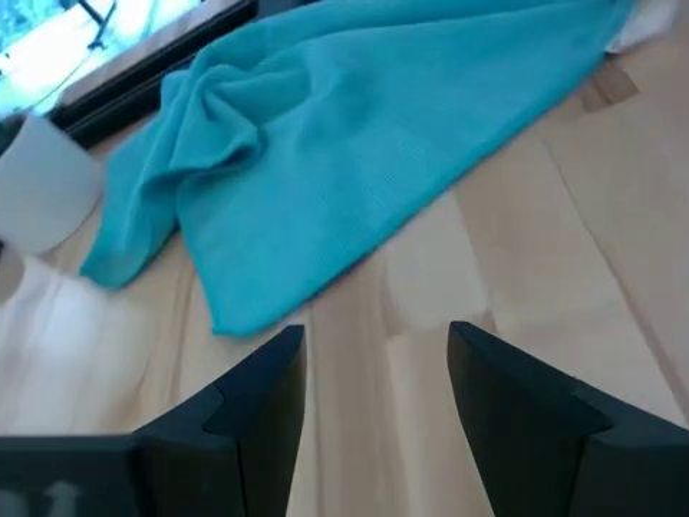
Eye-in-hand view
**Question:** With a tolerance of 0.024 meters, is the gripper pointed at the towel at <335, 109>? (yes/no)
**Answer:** No.

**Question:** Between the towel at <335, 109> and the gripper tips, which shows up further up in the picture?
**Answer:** The towel at <335, 109>.

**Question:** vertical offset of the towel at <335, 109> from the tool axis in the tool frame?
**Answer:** 0.047 meters up.

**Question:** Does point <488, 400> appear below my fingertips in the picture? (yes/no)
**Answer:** Yes.

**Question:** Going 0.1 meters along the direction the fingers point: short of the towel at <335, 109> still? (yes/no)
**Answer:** Yes.

